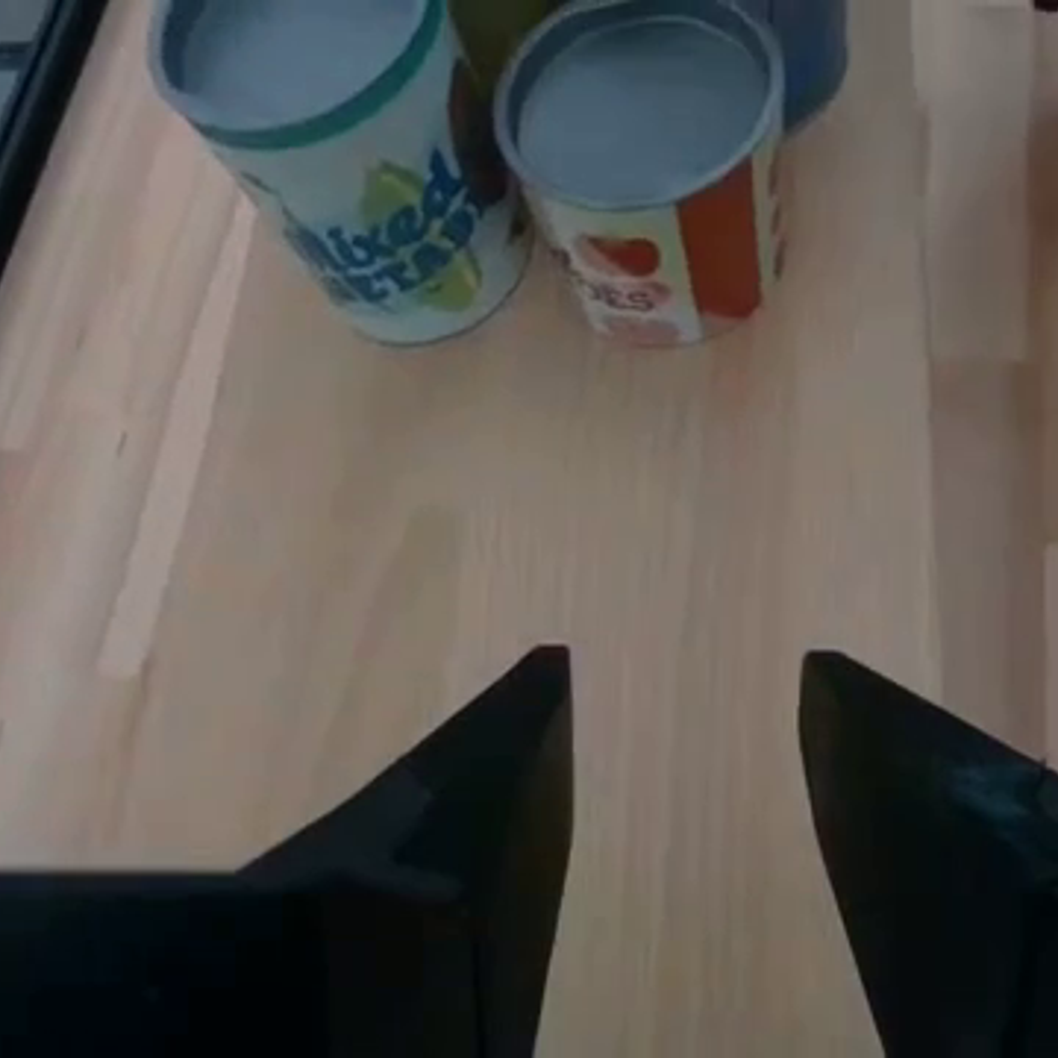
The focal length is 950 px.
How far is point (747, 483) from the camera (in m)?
0.233
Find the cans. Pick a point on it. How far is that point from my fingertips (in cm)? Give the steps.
Where the fingertips would meet: at (705, 703), depth ≈ 11.0 cm
Cans: at (642, 163), depth ≈ 20.8 cm
Forward = object depth - fingertip depth = 20.8 - 11.0 = 9.8 cm
Right of the fingertips ≈ -0.5 cm
Down from the fingertips ≈ -10.1 cm
Total distance = sqrt(forward^2 + right^2 + down^2) = sqrt(9.8^2 + (-0.5)^2 + (-10.1)^2) = 14.1 cm
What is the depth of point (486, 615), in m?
0.235
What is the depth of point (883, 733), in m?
0.084
